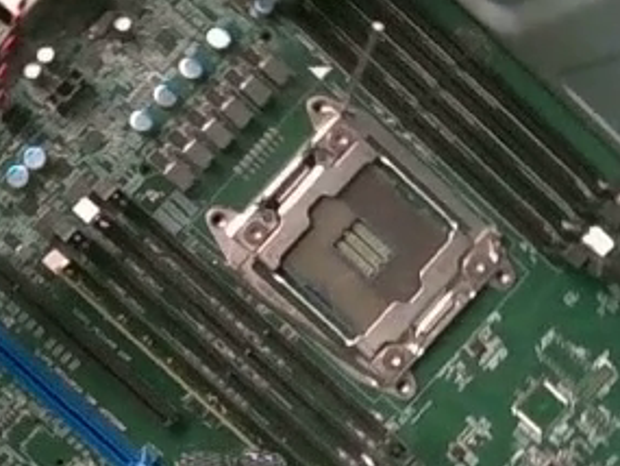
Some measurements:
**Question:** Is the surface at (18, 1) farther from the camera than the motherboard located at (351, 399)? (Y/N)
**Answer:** N

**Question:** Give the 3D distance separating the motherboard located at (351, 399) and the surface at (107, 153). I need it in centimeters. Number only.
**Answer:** 12.8

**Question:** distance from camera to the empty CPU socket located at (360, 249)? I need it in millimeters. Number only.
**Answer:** 327

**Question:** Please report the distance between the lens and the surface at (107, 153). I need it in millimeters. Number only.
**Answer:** 309

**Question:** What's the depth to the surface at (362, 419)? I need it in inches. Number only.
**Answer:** 12.9

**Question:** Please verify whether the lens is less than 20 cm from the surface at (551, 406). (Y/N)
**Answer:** N

